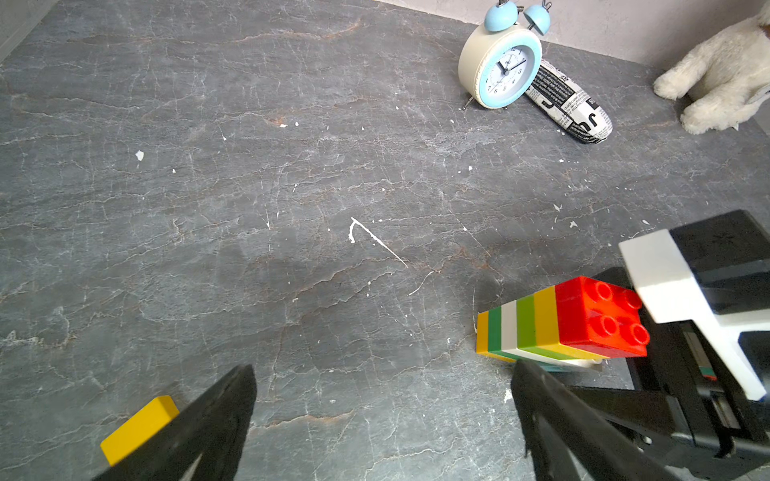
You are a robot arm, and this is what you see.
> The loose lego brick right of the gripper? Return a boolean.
False
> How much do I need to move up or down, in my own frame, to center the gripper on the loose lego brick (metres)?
0.083 m down
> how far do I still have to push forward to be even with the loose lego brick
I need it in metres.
Around 0.030 m
